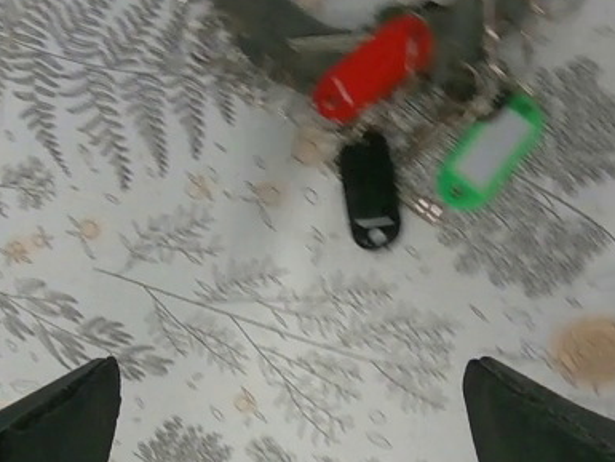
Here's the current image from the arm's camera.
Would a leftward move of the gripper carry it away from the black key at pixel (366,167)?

Yes

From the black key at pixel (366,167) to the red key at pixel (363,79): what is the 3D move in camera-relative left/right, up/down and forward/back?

0.3 cm left, 2.9 cm up, 1.9 cm back

